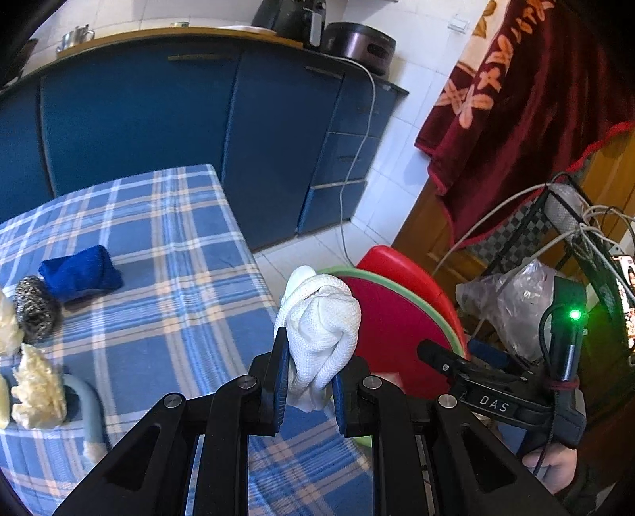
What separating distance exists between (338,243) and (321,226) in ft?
0.40

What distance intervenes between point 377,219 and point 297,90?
823 millimetres

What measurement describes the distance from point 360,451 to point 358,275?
265 mm

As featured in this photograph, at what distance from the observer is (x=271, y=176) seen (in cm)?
76.6

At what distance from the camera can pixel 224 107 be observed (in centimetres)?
47.8

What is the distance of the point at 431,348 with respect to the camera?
6.89 inches

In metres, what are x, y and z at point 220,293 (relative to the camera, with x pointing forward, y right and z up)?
(0.198, -0.078, -0.018)

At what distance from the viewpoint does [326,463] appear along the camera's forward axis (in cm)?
12.8

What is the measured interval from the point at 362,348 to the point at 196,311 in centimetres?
33.6

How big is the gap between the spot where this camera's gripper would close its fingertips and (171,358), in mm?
108

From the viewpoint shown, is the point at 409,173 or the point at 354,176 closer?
the point at 409,173

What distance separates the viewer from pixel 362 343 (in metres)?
0.43

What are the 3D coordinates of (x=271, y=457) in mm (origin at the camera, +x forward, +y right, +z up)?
(123, -26, -120)

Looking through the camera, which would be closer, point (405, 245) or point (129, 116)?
point (129, 116)

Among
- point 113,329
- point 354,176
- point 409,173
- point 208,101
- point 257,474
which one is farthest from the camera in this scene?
point 354,176

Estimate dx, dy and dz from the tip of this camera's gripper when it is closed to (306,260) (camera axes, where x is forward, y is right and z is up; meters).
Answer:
(0.946, -0.023, 0.082)

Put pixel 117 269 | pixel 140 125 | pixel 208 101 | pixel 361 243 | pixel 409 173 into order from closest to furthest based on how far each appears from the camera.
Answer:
pixel 117 269 < pixel 140 125 < pixel 208 101 < pixel 409 173 < pixel 361 243

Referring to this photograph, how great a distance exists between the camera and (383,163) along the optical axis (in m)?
1.08

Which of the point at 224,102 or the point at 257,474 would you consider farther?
the point at 224,102

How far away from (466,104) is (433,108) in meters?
0.23

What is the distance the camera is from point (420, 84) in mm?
765

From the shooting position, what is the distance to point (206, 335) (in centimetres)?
17.1

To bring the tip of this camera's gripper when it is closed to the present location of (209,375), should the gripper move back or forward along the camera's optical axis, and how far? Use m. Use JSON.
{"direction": "forward", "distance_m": 0.020}

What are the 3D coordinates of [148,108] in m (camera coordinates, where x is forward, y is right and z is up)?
(0.348, -0.349, 0.347)

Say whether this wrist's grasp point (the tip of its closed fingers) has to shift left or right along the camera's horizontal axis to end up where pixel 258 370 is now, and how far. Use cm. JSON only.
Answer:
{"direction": "left", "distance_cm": 2.0}

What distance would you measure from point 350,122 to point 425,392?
0.91m

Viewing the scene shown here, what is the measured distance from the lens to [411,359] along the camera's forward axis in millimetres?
371
